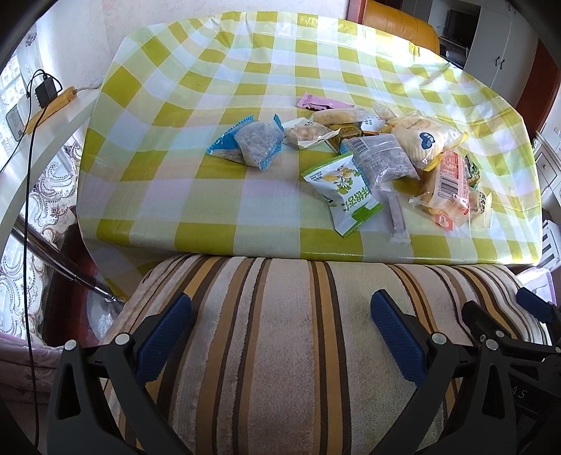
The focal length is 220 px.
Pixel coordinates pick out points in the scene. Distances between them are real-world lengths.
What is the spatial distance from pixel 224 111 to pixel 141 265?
0.854 feet

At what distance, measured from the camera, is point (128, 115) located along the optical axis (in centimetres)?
22.6

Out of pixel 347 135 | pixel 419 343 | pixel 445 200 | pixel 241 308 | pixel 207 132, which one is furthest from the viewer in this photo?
pixel 207 132

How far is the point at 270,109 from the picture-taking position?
30.5 centimetres

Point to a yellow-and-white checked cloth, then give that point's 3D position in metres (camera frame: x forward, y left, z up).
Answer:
[196, 147], at (0.249, 0.109, 0.111)

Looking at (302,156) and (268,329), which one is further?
(302,156)

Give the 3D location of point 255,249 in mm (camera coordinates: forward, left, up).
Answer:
(183, 23, -14)

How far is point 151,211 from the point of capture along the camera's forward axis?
0.196 m

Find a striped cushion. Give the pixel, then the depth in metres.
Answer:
[288,343], 0.099 metres

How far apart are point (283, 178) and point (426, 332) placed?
19.3cm

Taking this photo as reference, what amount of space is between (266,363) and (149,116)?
35.7 centimetres

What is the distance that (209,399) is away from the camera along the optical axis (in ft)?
0.236

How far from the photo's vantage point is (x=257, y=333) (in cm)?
10.4

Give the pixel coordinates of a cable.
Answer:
[30, 153]

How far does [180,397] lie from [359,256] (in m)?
0.172

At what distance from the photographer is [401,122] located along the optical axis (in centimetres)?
21.5

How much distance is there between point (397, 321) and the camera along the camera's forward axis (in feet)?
0.267

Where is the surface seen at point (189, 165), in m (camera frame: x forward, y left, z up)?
(0.230, 0.109, 0.079)

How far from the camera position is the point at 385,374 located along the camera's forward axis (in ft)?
0.260

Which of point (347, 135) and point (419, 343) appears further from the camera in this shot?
point (347, 135)

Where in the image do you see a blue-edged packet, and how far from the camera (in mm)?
(251, 141), 200 mm

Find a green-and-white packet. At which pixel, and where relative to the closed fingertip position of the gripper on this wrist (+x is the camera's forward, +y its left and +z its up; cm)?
(345,194), offset (5.0, -5.6, 6.8)
